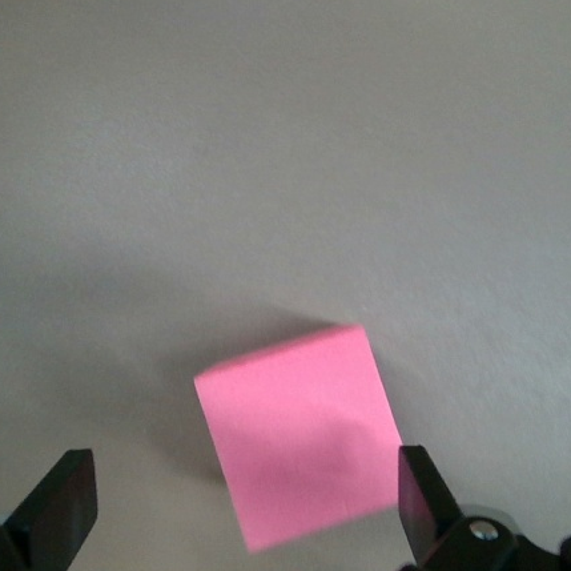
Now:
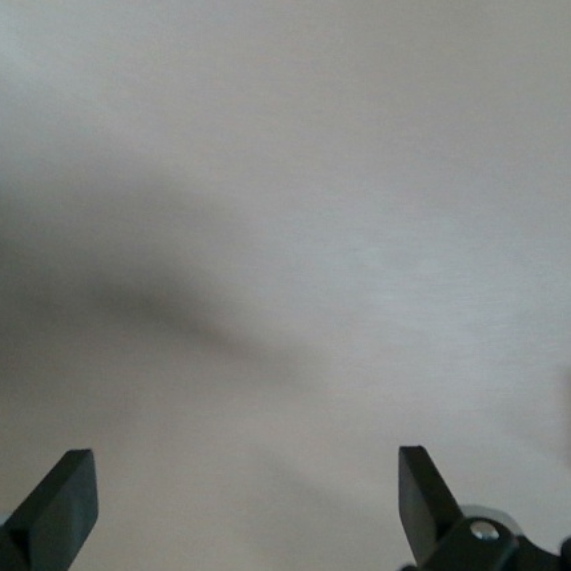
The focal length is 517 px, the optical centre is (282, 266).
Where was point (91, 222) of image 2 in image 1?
out of view
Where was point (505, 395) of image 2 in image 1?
out of view
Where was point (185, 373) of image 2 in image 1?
out of view
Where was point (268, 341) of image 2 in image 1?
out of view
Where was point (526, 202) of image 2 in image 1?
out of view
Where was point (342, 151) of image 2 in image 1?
out of view
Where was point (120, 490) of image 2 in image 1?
out of view
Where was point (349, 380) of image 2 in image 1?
out of view
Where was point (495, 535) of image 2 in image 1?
on the gripper
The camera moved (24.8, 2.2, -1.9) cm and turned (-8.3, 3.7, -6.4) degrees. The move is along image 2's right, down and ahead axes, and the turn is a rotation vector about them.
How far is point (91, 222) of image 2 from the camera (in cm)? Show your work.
In image 1: out of view, so can't triangulate
Depth: about 26.4 cm
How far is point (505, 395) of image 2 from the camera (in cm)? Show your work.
In image 1: out of view, so can't triangulate
Depth: about 28.5 cm
